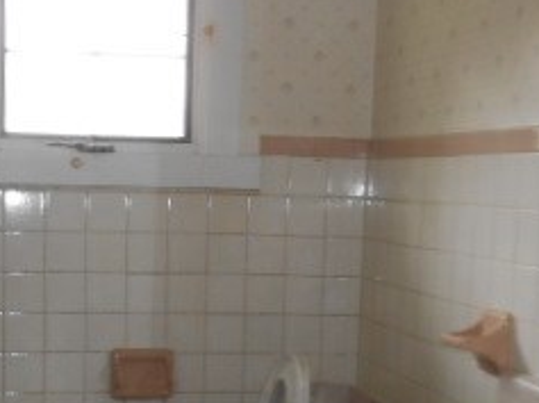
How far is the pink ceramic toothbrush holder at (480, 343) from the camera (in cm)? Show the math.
Edges: (443, 340), (519, 341)
Real size ≈ 15.3 cm
Apparent size = √((519 − 443)² + (341 − 340)²) = 76 px
Focal length ≈ 1220 px
Distance = focal length × real size / apparent size = 1220 × 15.3 / 76 = 245.6 cm
